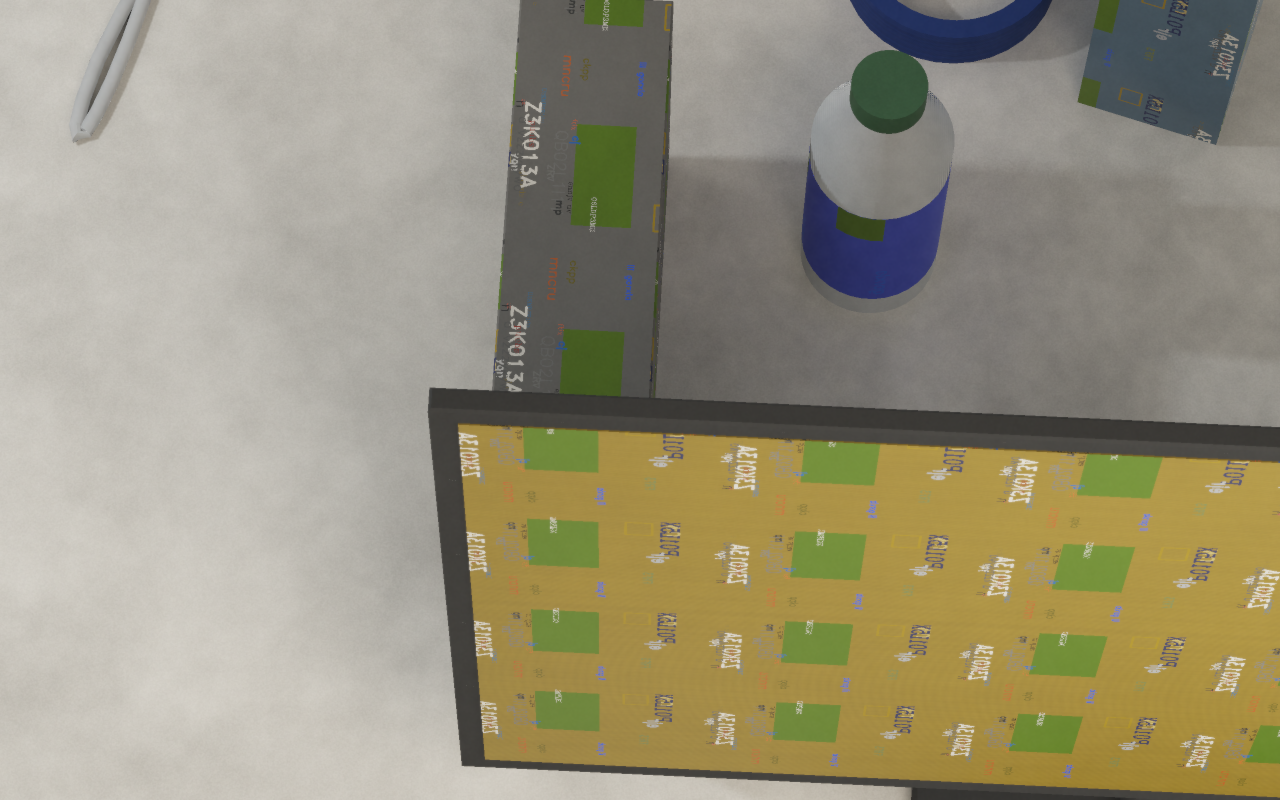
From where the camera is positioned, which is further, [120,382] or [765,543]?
[120,382]

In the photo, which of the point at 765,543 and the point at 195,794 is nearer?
the point at 765,543

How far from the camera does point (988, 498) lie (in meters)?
1.416

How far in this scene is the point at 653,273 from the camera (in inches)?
68.62

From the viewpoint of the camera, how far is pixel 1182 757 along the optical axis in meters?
1.645

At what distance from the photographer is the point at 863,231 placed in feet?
5.979

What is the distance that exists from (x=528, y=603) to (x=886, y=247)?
36.2cm

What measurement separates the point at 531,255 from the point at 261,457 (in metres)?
0.187

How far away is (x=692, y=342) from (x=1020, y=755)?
0.307 m

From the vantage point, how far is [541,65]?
1.776 meters

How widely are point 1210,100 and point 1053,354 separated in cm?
12.5

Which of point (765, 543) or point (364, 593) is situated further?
point (364, 593)

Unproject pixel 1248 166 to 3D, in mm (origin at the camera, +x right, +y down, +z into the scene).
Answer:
(258, -99, 1924)

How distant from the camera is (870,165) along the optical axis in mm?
1784

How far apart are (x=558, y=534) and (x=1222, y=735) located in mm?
292

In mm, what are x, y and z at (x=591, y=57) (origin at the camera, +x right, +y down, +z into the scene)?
(-19, -134, 1778)

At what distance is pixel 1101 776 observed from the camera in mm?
1671

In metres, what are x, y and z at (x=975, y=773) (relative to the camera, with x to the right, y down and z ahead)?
(0.124, 0.138, 1.674)

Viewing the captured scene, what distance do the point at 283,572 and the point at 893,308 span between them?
27.7 centimetres

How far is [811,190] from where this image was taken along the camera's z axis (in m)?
1.832

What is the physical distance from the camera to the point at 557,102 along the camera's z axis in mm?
1770
